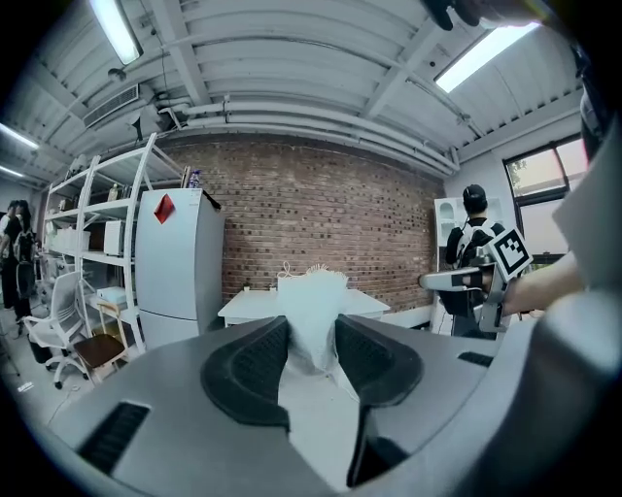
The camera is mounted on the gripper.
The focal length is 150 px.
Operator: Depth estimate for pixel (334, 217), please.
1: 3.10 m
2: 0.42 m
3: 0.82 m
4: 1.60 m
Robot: 4
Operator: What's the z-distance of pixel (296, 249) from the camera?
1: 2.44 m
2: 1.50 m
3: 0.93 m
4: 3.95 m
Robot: 2
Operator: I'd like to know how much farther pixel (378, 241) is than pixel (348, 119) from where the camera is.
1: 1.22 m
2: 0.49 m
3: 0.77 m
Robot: 2
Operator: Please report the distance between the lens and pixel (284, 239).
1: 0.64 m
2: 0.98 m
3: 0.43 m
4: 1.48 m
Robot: 4
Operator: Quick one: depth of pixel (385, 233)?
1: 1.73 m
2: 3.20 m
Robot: 1
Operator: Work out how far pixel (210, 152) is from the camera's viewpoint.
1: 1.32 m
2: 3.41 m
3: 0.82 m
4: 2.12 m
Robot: 1
